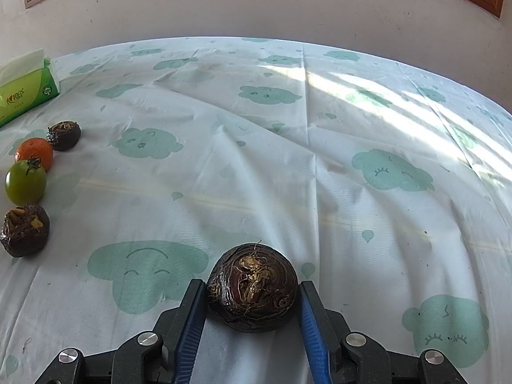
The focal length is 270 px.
### As the camera sees it, on which side, right or left, is the green tomato at 26,179 free to be touched without a sideways swipe also catching the dark brown fruit at 252,283?
left

### Passing an item from the spot of the green tomato at 26,179 to the spot of the dark brown fruit at 252,283, which image direction does it move: right or left?
right

